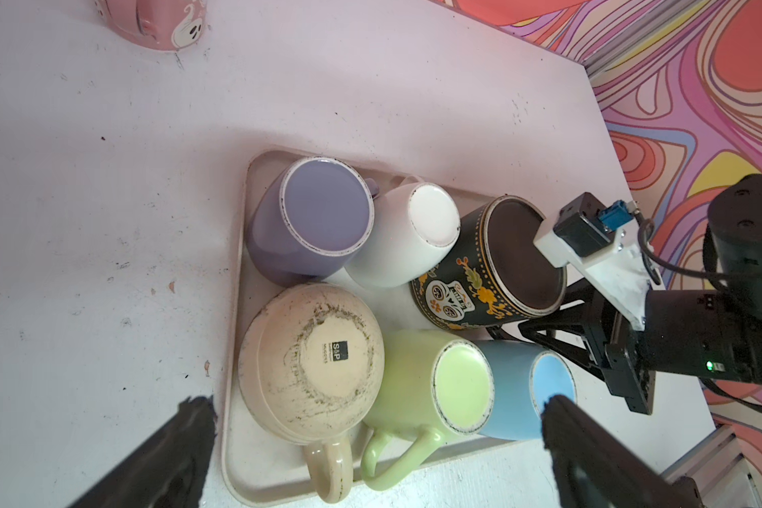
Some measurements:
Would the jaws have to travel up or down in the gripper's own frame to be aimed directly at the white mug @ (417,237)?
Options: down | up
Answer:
down
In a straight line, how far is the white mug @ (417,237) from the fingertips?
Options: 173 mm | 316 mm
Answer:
173 mm
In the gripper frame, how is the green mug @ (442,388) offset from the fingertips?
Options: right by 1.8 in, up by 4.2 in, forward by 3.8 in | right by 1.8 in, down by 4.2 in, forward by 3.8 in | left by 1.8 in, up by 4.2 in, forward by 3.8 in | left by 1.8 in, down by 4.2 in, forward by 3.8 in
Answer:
right by 1.8 in, down by 4.2 in, forward by 3.8 in
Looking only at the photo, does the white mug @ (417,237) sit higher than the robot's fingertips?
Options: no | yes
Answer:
yes
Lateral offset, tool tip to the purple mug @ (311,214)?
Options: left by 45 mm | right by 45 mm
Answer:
left by 45 mm
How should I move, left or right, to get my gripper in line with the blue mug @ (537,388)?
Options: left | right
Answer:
right
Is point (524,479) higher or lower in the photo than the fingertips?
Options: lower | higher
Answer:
lower
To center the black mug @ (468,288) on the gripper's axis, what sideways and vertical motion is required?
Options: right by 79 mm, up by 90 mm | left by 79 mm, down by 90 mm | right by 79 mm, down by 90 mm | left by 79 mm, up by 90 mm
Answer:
right by 79 mm, down by 90 mm
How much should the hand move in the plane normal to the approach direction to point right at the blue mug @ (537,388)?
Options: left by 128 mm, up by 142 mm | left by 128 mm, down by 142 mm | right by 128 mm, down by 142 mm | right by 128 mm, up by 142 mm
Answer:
right by 128 mm, down by 142 mm
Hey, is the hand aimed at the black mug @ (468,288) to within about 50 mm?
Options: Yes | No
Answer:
No
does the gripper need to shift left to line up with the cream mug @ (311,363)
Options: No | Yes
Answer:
Yes
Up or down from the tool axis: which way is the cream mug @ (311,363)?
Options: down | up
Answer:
down
